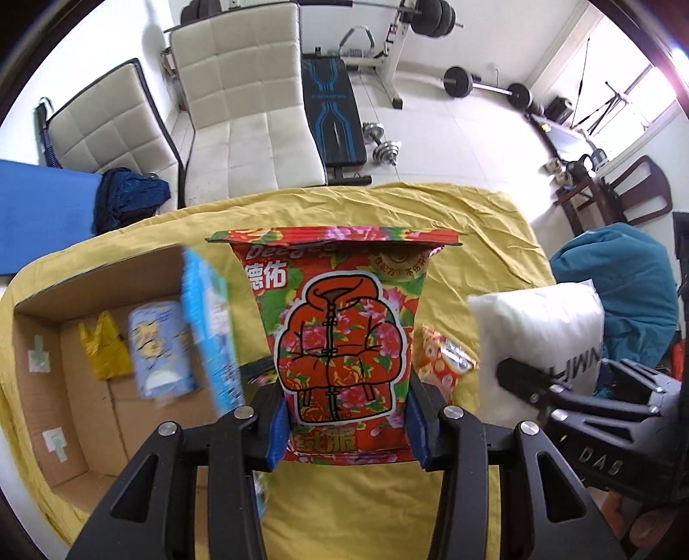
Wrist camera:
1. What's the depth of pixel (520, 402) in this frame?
10.9 cm, roughly.
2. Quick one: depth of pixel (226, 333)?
Its depth is about 23.1 cm.
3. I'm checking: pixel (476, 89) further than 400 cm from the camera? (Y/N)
N
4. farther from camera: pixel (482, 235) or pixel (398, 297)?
Looks like pixel (482, 235).
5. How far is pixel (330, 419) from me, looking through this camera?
It's about 8.8 cm away.
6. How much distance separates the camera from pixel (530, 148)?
The depth is 150.3 cm.
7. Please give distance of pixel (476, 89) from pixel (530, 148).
About 73.6 cm apart.
